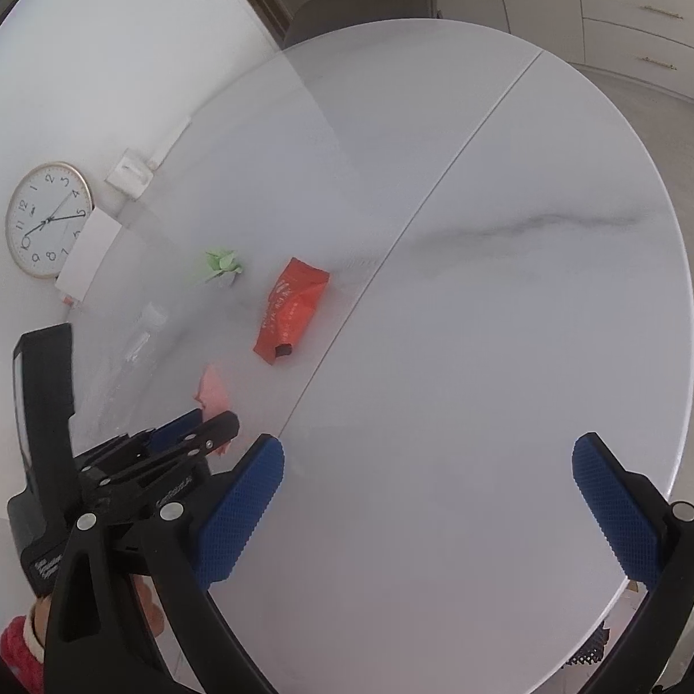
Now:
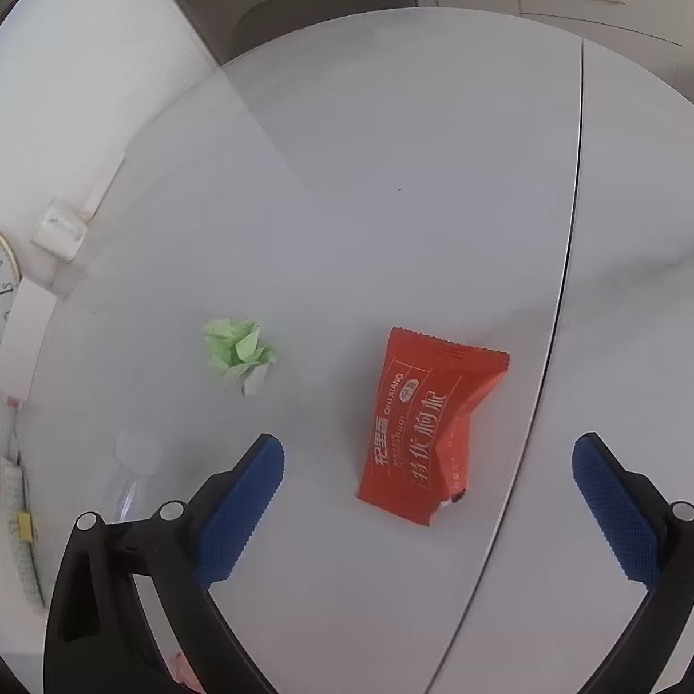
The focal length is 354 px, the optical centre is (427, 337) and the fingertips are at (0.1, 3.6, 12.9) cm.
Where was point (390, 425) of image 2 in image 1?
[269, 306]
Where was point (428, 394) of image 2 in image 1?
[287, 290]
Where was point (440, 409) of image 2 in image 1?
[286, 297]
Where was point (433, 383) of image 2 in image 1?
[293, 285]
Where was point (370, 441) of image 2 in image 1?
[263, 316]
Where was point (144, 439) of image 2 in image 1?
[160, 308]
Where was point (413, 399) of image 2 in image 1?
[280, 292]
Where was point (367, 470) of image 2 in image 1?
[259, 333]
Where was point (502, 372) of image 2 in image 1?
[325, 282]
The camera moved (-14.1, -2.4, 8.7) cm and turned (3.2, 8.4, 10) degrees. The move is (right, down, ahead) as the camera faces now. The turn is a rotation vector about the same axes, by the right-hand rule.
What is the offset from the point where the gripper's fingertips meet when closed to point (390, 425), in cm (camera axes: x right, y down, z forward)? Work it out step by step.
In image 1: (269, 306)
Lens distortion: too large to triangulate
Estimated depth ≈ 14.3 cm
Right of the camera = (x - centre x) * depth / focal length = (390 - 427) * 14.3 / 354 = -1.5 cm
Down from the camera = (y - centre y) * depth / focal length = (425 - 337) * 14.3 / 354 = 3.6 cm
Offset = (right, down, depth) - fingertips = (-1.5, 3.6, 14.3) - (0.1, 3.6, 12.9) = (-1.6, 0.0, 1.4) cm
Between the fingers? maybe
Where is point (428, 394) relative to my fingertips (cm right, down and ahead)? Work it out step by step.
In image 1: (287, 290)
Lens distortion: too large to triangulate
Estimated depth ≈ 13.8 cm
Right of the camera = (x - centre x) * depth / focal length = (428 - 427) * 13.8 / 354 = 0.0 cm
Down from the camera = (y - centre y) * depth / focal length = (394 - 337) * 13.8 / 354 = 2.2 cm
Offset = (right, down, depth) - fingertips = (0.0, 2.2, 13.8) - (0.1, 3.6, 12.9) = (-0.1, -1.4, 0.9) cm
Between the fingers? maybe
